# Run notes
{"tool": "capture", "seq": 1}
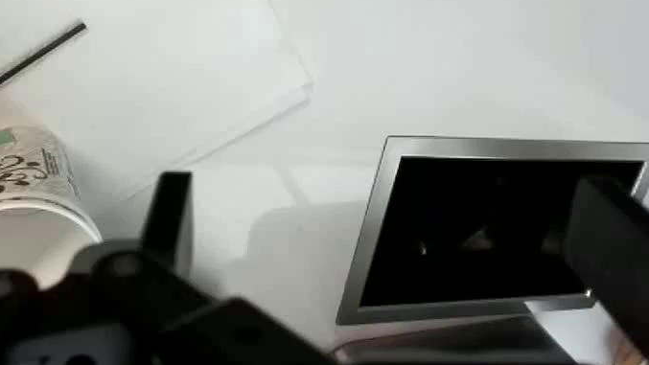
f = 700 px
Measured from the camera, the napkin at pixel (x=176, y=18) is 44 cm away.
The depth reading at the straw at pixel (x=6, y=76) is 42 cm.
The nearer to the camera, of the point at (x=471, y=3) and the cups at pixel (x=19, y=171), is the cups at pixel (x=19, y=171).
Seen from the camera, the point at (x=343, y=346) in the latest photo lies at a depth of 66 cm.
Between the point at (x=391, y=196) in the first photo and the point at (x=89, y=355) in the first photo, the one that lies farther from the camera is the point at (x=391, y=196) in the first photo.
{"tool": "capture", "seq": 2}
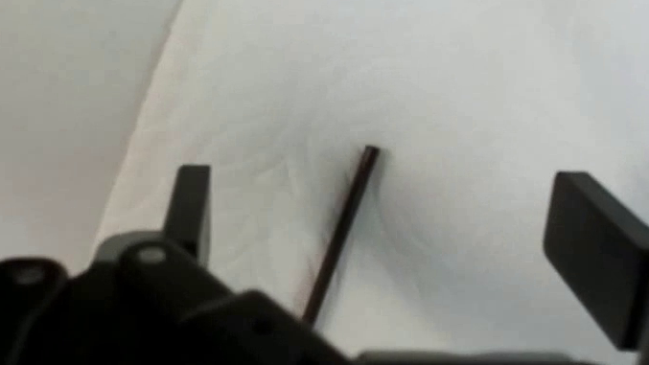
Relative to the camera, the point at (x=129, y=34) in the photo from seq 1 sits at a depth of 43 cm.
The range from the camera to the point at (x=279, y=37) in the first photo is 47 cm.
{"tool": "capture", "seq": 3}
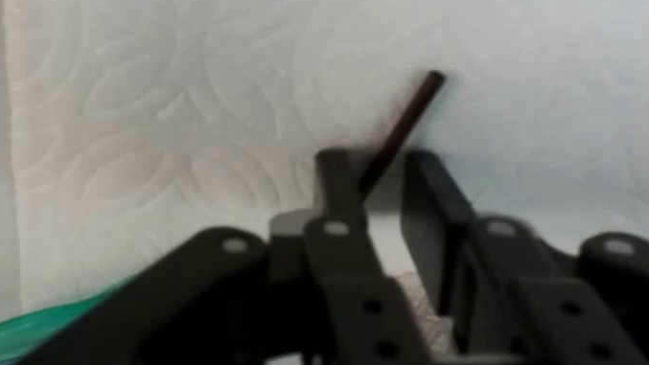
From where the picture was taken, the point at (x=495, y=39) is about 15 cm away.
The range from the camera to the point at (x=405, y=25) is 15 cm.
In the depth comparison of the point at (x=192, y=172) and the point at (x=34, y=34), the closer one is the point at (x=34, y=34).
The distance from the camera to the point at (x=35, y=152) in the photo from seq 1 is 41 cm.
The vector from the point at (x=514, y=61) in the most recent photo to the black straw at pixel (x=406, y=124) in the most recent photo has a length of 3 cm.
